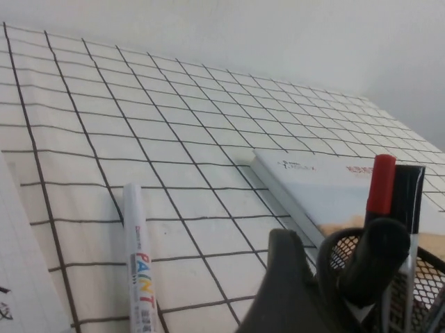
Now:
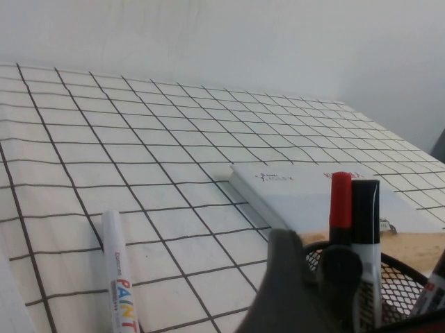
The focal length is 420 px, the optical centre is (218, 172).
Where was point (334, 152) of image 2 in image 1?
[356, 147]
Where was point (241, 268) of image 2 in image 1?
[259, 254]
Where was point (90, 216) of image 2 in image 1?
[111, 188]
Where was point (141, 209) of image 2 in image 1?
[162, 186]
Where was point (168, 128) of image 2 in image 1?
[191, 108]
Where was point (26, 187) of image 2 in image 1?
[49, 153]
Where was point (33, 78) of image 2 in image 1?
[60, 46]
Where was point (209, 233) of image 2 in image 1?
[228, 216]
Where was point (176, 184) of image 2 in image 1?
[198, 165]
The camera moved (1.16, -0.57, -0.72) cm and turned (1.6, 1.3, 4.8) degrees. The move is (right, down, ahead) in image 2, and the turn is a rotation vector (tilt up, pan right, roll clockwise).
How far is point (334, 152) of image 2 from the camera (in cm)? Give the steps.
Same point in image 1: (356, 147)
Lens distortion: small
Without the rotation = (356, 147) rotated by (-1.6, -1.3, -4.8) degrees = (343, 148)
Shift in x = 343 - 334 = 9 px, too small to triangulate
Depth by eye ≈ 62.5 cm
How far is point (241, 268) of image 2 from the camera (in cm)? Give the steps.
Same point in image 1: (259, 254)
Lens distortion: small
Without the rotation = (259, 254) rotated by (-1.6, -1.3, -4.8) degrees = (257, 263)
Shift in x = 257 - 241 = 16 px
Pixels from centre = 257 - 218 = 39 px
Depth = (focal length × move right - pixels from centre × move ahead) / shift = (420 × 1.16 - 39 × (-0.72)) / 16 = (487.2 - (-28.08)) / 16 = 515.28 / 16 = 32.2 cm
